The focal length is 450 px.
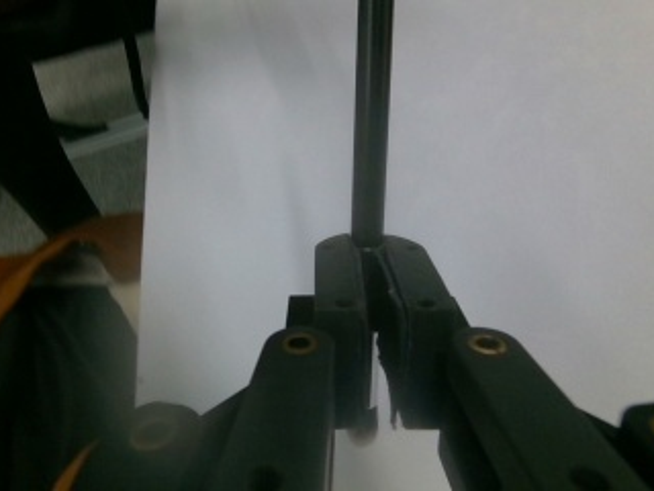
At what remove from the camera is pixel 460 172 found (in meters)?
0.234

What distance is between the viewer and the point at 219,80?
0.310 metres

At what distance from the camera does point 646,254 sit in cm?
19.5

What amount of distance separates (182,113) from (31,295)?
177 millimetres

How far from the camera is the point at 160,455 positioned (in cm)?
5.1

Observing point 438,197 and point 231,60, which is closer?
point 438,197

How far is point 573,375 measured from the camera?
0.575 ft

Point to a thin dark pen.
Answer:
(370,123)

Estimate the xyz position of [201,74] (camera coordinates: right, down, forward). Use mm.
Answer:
(-90, -123, 317)

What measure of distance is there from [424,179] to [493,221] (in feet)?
0.141

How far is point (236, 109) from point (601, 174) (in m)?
0.216

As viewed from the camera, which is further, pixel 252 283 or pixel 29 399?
pixel 29 399

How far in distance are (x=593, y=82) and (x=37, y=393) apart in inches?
14.69

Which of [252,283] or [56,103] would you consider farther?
[56,103]

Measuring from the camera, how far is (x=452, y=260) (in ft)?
0.687

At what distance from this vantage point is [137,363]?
20.7 cm

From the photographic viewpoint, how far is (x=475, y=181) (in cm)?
23.0

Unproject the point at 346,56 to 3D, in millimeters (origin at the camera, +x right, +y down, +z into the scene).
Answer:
(13, -128, 300)
